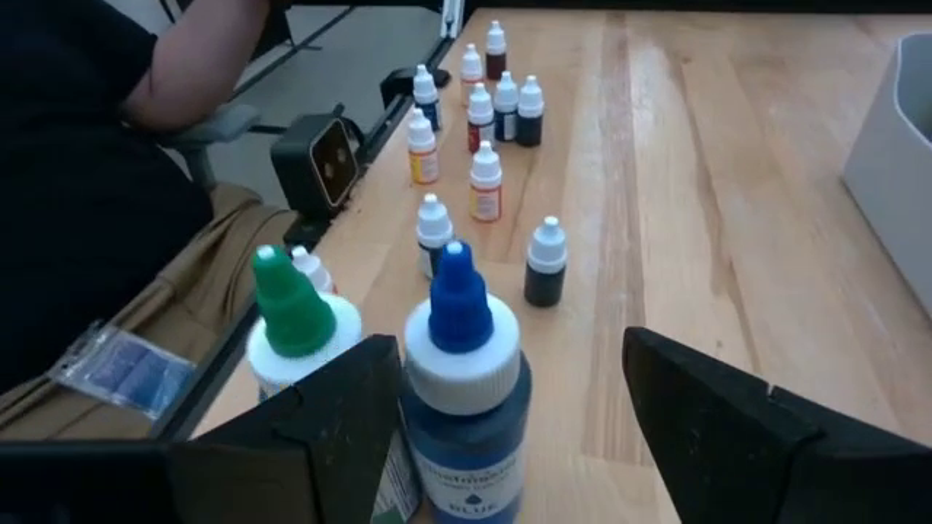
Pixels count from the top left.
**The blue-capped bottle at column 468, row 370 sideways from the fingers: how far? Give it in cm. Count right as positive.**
-1.1

